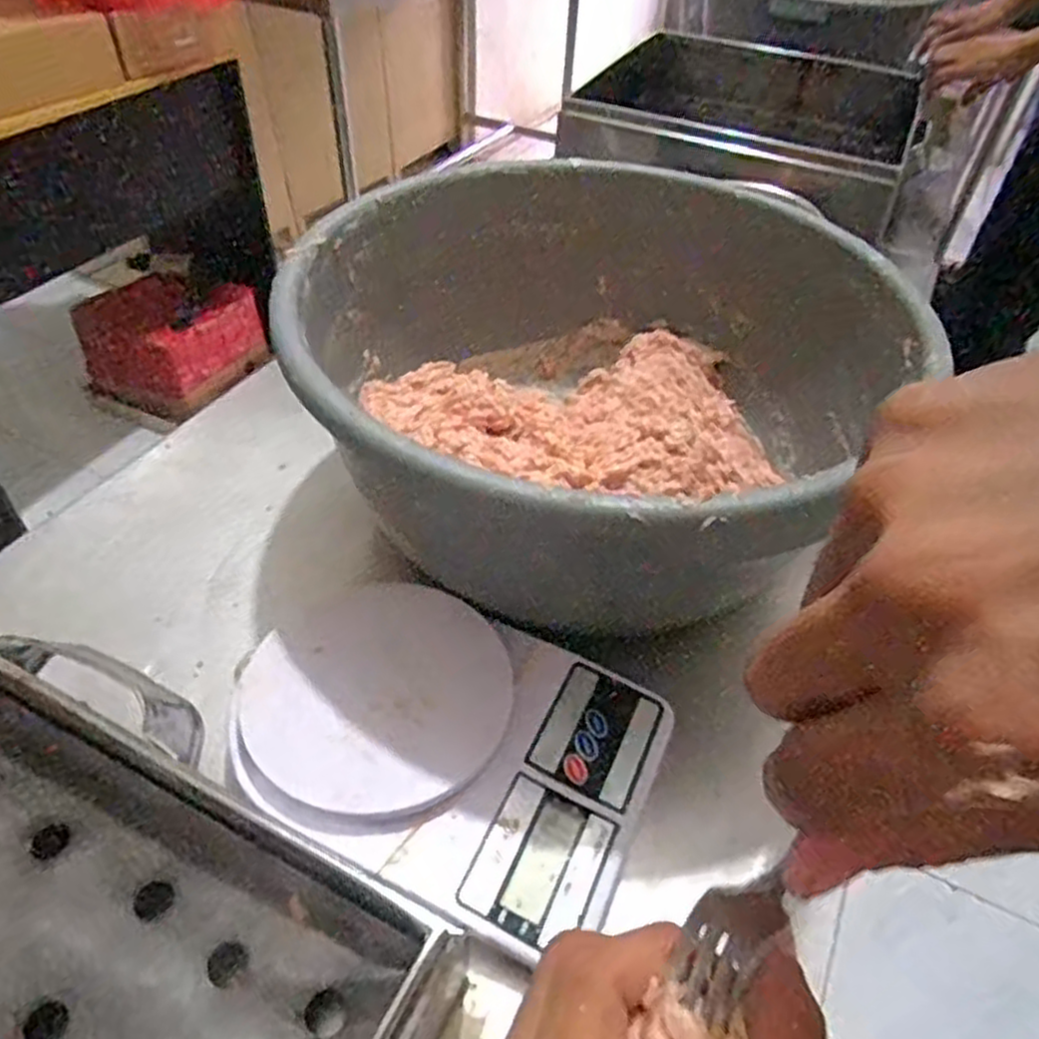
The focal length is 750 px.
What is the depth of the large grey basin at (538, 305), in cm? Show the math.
Edges: (278, 369), (951, 369)
Actual size ≈ 43.2 cm
Apparent size = 951 − 278 = 673 px
Distance from the camera = focal length × actual size / apparent size = 750 × 43.2 / 673 = 48.1 cm
